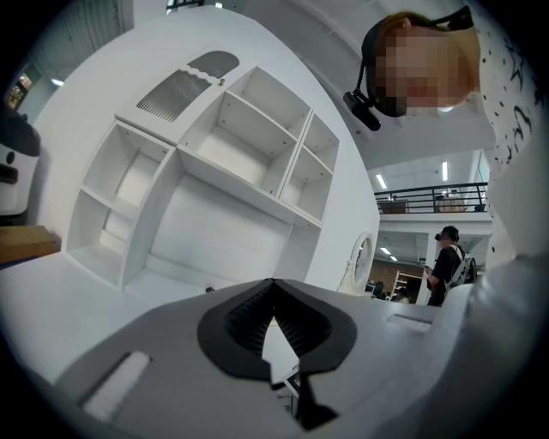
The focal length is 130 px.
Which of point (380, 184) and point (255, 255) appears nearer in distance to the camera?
point (255, 255)

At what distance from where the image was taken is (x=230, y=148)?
0.63 metres

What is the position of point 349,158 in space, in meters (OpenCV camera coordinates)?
(0.857, -0.670, 1.275)

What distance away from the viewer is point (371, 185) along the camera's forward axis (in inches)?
64.66

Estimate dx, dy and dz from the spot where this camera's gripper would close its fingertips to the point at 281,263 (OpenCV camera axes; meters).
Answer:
(0.040, 0.232, 0.654)

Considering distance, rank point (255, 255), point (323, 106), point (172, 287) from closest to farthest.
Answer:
point (172, 287) < point (255, 255) < point (323, 106)

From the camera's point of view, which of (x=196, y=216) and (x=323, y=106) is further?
(x=323, y=106)

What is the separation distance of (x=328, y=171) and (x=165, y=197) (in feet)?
2.63

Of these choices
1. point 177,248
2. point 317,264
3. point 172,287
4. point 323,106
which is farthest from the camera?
point 323,106

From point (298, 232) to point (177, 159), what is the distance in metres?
0.69

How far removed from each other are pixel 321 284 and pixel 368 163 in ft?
16.72

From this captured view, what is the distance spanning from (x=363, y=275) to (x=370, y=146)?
180.24 inches

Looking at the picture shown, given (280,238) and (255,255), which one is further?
(280,238)

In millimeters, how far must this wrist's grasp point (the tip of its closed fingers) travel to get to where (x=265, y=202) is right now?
469

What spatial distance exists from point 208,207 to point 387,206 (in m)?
4.70

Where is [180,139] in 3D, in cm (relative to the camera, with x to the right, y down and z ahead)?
(-28.8, -24.0, 31.3)

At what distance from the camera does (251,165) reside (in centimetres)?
69.5

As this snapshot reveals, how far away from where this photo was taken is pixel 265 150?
69.5cm

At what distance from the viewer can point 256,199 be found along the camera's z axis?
0.56 meters

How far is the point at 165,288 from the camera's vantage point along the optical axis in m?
0.43

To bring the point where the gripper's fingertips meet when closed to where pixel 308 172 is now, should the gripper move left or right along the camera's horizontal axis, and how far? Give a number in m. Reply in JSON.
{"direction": "right", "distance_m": 0.203}

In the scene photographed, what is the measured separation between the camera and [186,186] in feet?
1.79

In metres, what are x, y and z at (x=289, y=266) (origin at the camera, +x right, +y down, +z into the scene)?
(0.087, 0.277, 0.699)

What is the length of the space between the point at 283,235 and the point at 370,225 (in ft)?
4.99

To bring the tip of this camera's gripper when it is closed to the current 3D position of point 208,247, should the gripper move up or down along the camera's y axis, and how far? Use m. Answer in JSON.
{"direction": "down", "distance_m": 0.098}

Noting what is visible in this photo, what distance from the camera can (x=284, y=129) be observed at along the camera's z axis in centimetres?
52.2

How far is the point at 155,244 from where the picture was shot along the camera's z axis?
18.56 inches
